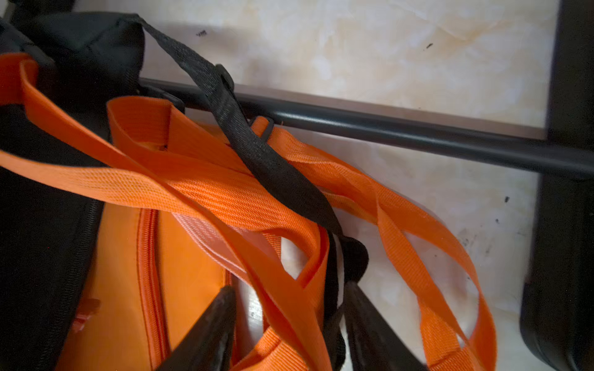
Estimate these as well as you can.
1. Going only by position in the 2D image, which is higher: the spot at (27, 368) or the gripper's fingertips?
the gripper's fingertips
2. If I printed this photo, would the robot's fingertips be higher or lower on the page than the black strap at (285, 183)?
lower
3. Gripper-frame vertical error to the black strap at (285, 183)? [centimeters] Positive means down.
-2.3
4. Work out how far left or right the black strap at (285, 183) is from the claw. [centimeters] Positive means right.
-0.8
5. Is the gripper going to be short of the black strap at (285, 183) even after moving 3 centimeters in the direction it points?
yes
